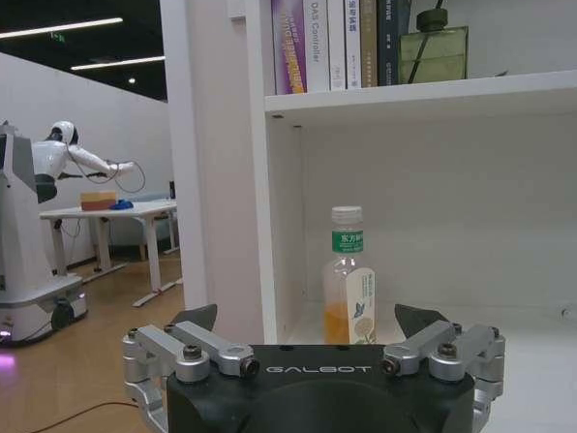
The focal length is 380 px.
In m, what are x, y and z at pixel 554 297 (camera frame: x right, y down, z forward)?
(0.449, 0.138, 0.637)

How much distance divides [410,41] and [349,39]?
4.10 inches

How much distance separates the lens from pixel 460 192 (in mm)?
647

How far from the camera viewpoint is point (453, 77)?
1.723 feet

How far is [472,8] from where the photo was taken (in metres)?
0.61

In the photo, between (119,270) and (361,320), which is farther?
(119,270)

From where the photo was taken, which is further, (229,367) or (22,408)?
(22,408)

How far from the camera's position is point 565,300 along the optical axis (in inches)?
24.95

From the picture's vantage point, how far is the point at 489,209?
0.64 meters

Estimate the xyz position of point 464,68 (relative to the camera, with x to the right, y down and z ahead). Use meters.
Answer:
(0.240, -0.203, 0.521)

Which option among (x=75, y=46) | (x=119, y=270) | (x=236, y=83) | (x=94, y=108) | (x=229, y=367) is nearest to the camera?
(x=229, y=367)

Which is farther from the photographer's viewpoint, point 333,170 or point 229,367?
point 333,170

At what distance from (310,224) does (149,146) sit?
581.5 cm

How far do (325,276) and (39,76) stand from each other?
15.860ft

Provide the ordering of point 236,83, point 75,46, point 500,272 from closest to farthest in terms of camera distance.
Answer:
point 500,272 < point 236,83 < point 75,46

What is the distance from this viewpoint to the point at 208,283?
78.5cm

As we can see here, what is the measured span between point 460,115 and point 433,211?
165mm

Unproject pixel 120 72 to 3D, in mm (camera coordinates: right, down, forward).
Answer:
(-2623, -2254, 5931)

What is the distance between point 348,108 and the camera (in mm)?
478

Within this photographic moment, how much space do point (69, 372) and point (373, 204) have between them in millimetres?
2021

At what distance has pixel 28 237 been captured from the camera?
2.34 metres

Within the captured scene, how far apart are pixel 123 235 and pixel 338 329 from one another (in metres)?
4.55

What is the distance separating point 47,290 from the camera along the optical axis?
242.9cm
